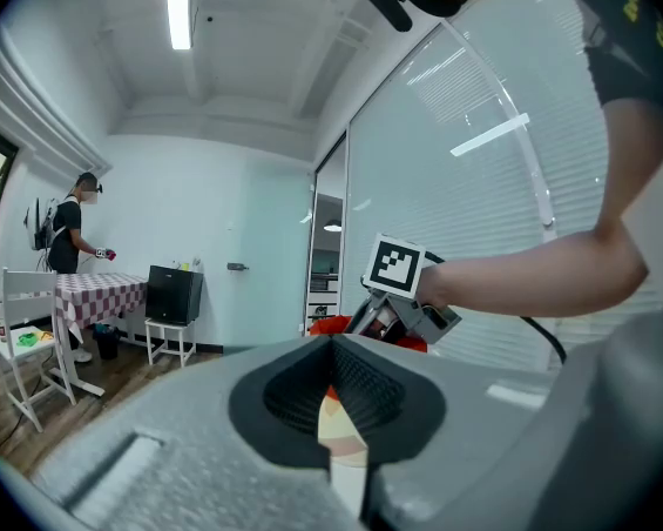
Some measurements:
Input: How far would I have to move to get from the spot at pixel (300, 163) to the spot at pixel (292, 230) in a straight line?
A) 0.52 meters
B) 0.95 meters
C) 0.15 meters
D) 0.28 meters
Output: B
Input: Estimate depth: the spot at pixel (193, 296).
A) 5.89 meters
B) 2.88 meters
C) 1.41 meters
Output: C
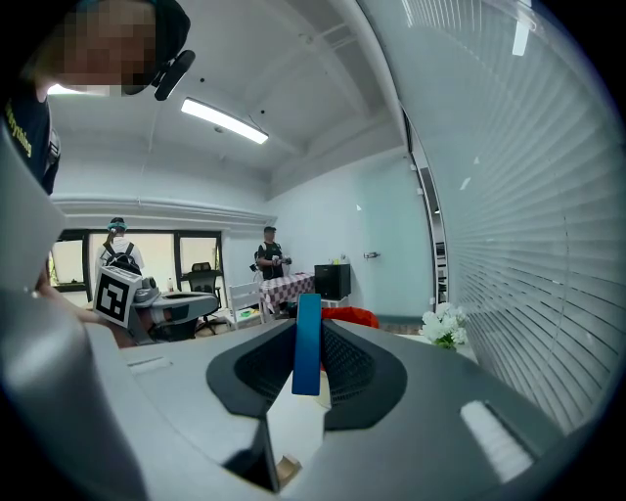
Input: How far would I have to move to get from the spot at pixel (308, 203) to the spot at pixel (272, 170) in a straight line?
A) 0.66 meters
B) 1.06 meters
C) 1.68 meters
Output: C
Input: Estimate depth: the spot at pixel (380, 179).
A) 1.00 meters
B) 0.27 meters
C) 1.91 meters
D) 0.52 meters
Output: C
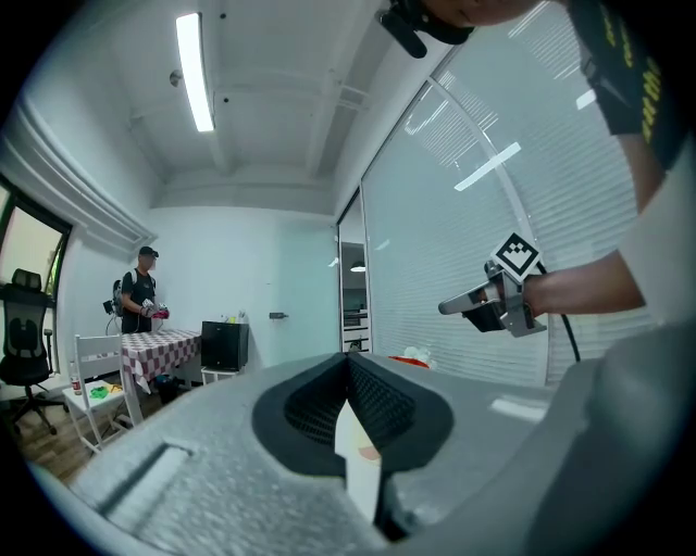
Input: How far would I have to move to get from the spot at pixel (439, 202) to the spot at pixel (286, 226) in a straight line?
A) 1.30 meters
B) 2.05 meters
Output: B
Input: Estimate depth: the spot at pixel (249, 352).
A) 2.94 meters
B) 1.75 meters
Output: B
